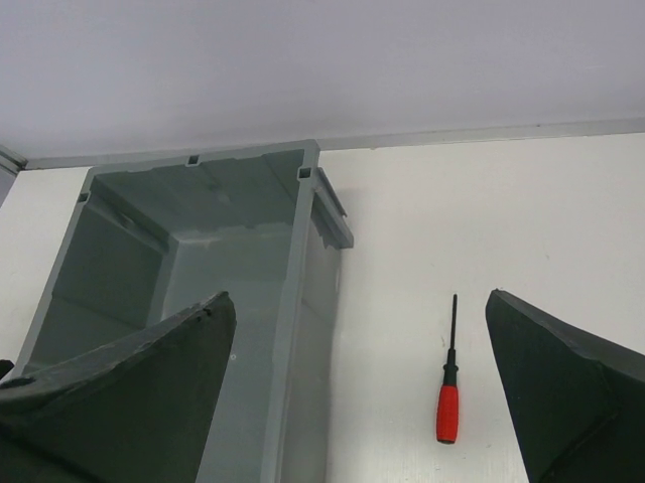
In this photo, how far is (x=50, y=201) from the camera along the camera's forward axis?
2.680 feet

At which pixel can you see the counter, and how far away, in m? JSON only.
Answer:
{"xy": [562, 221], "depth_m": 0.506}

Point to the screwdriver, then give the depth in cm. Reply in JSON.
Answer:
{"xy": [448, 387], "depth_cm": 44.9}

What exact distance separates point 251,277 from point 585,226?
0.433 meters

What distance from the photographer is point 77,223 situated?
1.687 feet

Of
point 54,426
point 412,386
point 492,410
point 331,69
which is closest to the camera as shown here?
point 54,426

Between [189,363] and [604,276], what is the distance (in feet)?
1.636

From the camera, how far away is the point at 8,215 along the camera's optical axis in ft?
2.732

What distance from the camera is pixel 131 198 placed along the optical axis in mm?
577

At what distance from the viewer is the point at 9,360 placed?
645mm

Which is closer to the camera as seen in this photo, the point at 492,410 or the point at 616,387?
the point at 616,387

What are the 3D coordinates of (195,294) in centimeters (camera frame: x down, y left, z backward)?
(7.3, 17.3, -62.0)

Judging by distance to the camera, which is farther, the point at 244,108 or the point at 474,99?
the point at 244,108

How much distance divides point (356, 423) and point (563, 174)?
0.404 meters

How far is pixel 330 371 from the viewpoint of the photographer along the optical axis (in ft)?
1.680

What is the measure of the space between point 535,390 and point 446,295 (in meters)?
0.422

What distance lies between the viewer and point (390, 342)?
508 millimetres

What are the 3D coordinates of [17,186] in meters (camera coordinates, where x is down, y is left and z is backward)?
(-0.102, 0.563, -0.864)

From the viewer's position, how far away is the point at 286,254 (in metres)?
0.603
